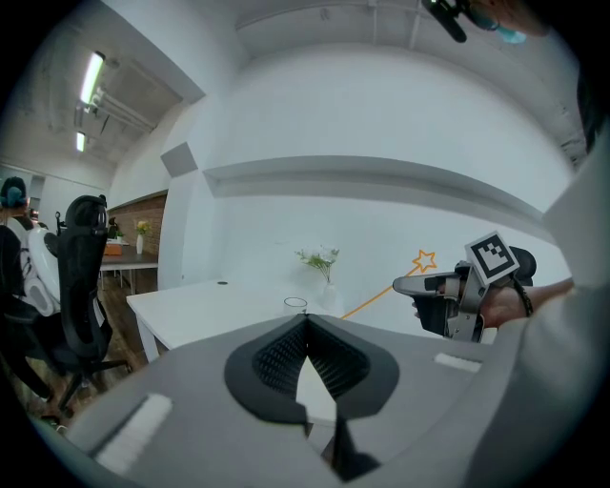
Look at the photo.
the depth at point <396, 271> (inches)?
about 25.9 inches

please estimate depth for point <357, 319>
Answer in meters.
about 0.690 meters

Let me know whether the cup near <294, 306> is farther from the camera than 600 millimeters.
no

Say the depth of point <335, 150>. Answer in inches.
about 23.8 inches

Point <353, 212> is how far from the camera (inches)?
about 28.6 inches

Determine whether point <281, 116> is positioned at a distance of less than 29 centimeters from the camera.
no

